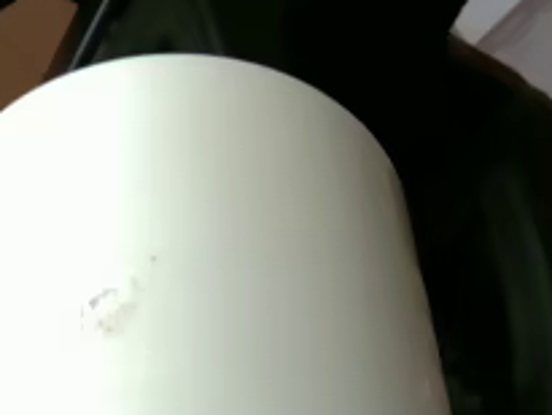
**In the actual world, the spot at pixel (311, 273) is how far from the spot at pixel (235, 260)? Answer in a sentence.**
As the crow flies, the spot at pixel (311, 273) to the spot at pixel (235, 260) is 0.8 cm.

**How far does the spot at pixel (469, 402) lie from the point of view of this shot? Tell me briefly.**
The depth of the spot at pixel (469, 402) is 14.9 cm.

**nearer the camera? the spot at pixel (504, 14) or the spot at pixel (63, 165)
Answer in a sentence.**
Comparing how far the spot at pixel (504, 14) and the spot at pixel (63, 165) are from the camera, the nearer is the spot at pixel (63, 165).

